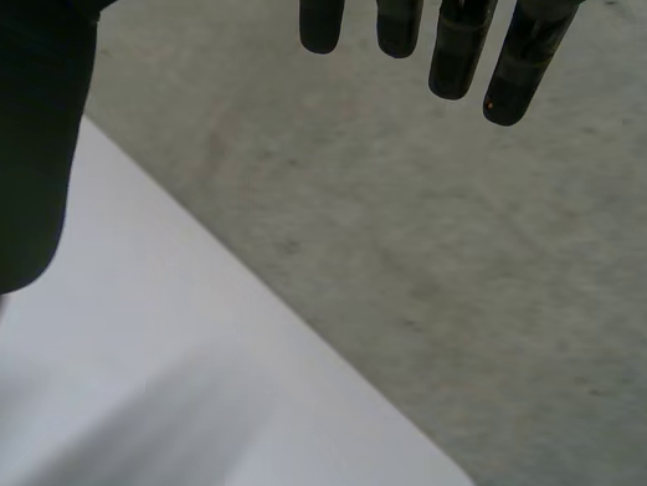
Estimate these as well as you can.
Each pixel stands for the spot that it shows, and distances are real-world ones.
[INFO] the point at (x=589, y=149) / the point at (x=460, y=225) distance: 7.1 in.
[INFO] est. distance the point at (x=328, y=395) to the point at (x=137, y=267): 11.0 in.
[INFO] sensor-to-point at (x=589, y=149) distance: 24.3 in.
[INFO] camera range to the point at (x=328, y=395): 24.2 in.
